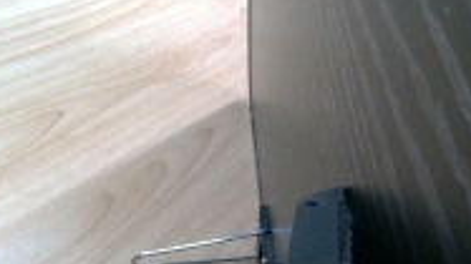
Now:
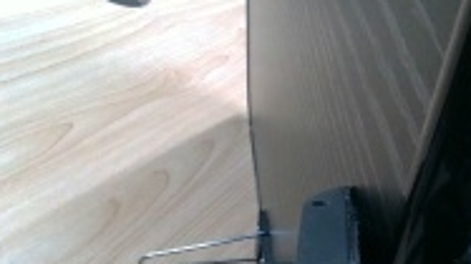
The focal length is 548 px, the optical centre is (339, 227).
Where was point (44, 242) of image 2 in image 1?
[31, 241]
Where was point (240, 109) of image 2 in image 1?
[241, 95]
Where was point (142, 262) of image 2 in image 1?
[136, 261]
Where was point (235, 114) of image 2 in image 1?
[236, 100]
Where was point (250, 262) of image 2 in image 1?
[251, 260]
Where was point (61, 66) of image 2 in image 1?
[52, 49]
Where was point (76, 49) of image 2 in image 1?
[68, 29]
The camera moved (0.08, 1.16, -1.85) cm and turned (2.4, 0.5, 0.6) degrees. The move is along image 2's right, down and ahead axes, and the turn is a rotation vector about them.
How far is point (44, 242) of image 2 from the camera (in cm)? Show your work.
In image 1: (31, 241)
Lens distortion: small
Corrected for the turn = (31, 241) rotated by (-2.4, -0.5, -0.6) degrees = (24, 267)
Parallax in y = 267 - 242 = 25 px
Pixels from centre = 267 - 227 = 40 px
Depth = (focal length * move down - pixels from centre * move ahead) / parallax = (548 * 1.16 - 40 * (-1.85)) / 25 = (635.68 - (-74)) / 25 = 709.68 / 25 = 28.4 cm
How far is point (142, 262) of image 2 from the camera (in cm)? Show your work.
In image 1: (136, 261)
Lens distortion: small
Corrected for the turn = (136, 261) rotated by (-2.4, -0.5, -0.6) degrees = (130, 286)
Parallax in y = 286 - 262 = 24 px
Pixels from centre = 286 - 227 = 59 px
Depth = (focal length * move down - pixels from centre * move ahead) / parallax = (548 * 1.16 - 59 * (-1.85)) / 24 = (635.68 - (-109.15)) / 24 = 744.83 / 24 = 31.0 cm
